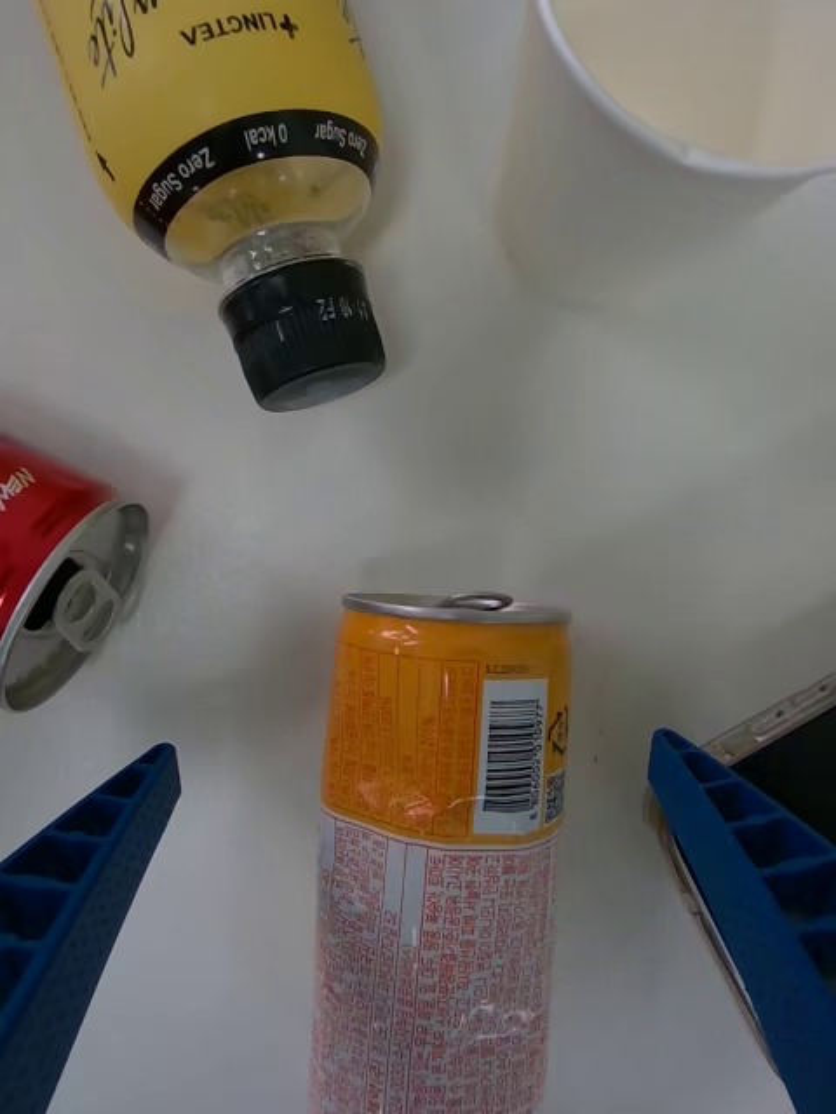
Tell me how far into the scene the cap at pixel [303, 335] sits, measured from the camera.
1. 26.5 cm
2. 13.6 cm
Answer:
2
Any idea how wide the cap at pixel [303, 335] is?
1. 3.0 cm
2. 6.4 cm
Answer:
1
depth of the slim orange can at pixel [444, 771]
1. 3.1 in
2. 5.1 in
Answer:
2
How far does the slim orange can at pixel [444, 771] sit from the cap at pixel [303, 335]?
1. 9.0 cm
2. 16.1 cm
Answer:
1
